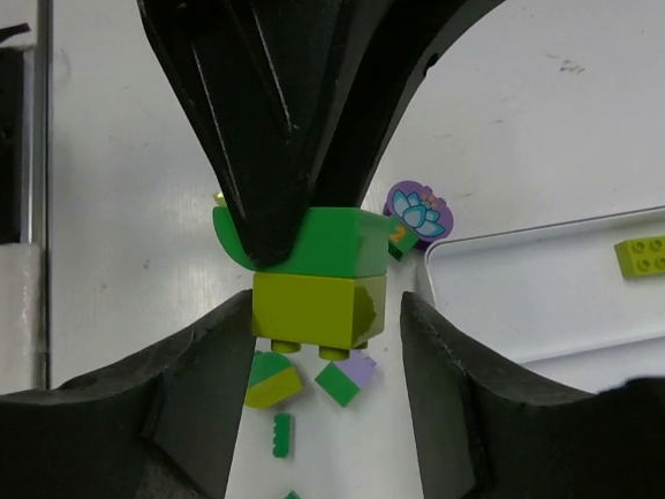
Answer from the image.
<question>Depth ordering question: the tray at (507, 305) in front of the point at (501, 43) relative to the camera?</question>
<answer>Yes</answer>
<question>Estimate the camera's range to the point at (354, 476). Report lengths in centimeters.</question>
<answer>36.3 cm</answer>
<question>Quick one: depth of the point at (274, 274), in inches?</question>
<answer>5.2 in</answer>
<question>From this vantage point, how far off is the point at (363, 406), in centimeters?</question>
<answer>37.6 cm</answer>
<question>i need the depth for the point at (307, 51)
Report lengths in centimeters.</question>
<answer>11.7 cm</answer>
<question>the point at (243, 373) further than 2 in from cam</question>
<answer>Yes</answer>
